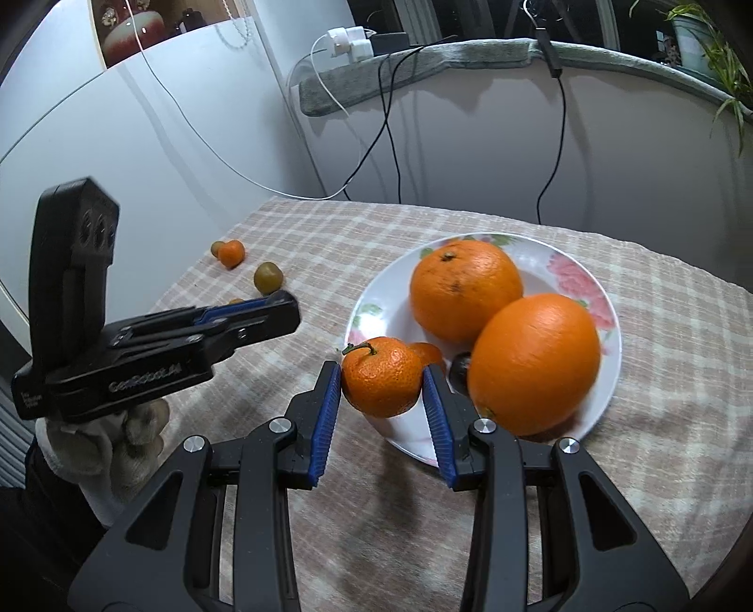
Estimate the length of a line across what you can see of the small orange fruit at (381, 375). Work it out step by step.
Real span ~ 3.5 cm
Opposite edges: (381, 336), (381, 417)
Span in the image = 417 - 336 = 81 px
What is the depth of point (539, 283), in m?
0.189
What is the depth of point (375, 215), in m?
0.345
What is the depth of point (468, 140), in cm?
37.5
